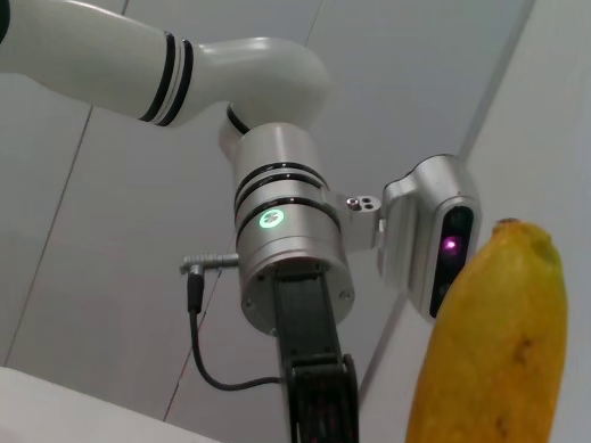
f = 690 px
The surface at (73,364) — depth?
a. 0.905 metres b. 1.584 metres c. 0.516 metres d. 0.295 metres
b. 1.584 metres
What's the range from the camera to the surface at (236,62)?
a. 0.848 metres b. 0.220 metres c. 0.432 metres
c. 0.432 metres
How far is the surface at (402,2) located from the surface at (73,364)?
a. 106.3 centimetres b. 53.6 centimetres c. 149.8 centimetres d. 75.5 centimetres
a. 106.3 centimetres
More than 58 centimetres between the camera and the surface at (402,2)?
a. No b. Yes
b. Yes
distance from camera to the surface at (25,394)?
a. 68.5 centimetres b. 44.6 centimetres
a. 68.5 centimetres
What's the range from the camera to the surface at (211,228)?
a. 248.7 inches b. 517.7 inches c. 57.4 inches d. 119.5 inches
c. 57.4 inches
